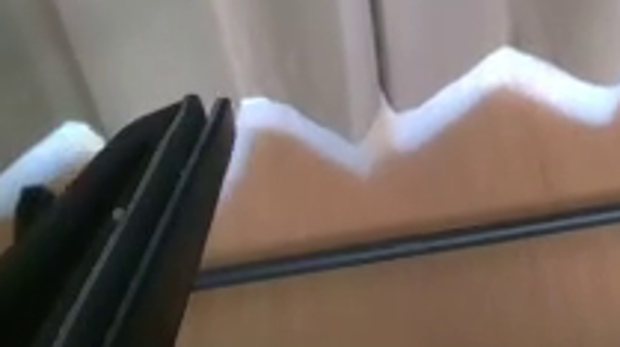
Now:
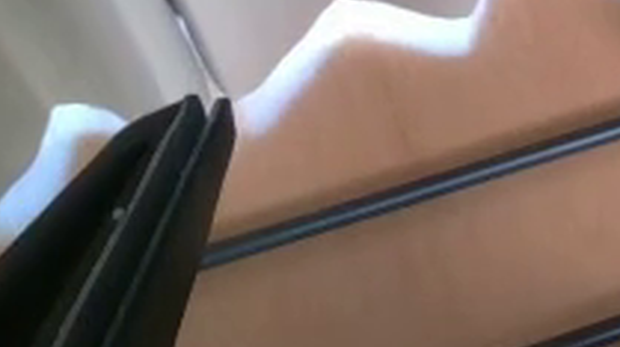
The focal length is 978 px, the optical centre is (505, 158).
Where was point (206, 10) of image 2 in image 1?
[398, 35]
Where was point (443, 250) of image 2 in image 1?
[571, 280]
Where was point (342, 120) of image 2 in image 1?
[491, 157]
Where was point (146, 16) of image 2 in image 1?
[351, 31]
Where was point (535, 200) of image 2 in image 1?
out of view
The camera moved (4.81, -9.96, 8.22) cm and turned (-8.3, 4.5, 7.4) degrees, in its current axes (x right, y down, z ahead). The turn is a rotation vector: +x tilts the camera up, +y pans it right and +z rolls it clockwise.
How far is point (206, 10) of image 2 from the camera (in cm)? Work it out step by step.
Match in image 1: (398, 35)
Lens distortion: small
Without the rotation = (398, 35) rotated by (8.3, -4.5, -7.4) degrees = (290, -94)
Parallax in y = -94 - 10 = -104 px
Pixels from centre = -94 - 158 = -252 px
Depth = (focal length · move down - pixels from centre · move ahead) / parallax = (978 · (-9.96) - (-252) · 8.22) / (-104) = (-9740.88 - (-2071.44)) / (-104) = -7669.44 / (-104) = 73.7 cm
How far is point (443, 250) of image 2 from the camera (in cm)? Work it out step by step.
Match in image 1: (571, 280)
Lens distortion: small
Without the rotation = (571, 280) rotated by (8.3, -4.5, -7.4) degrees = (500, 133)
Parallax in y = 133 - 250 = -117 px
Pixels from centre = 133 - 158 = -25 px
Depth = (focal length · move down - pixels from centre · move ahead) / parallax = (978 · (-9.96) - (-25) · 8.22) / (-117) = (-9740.88 - (-205.5)) / (-117) = -9535.38 / (-117) = 81.5 cm
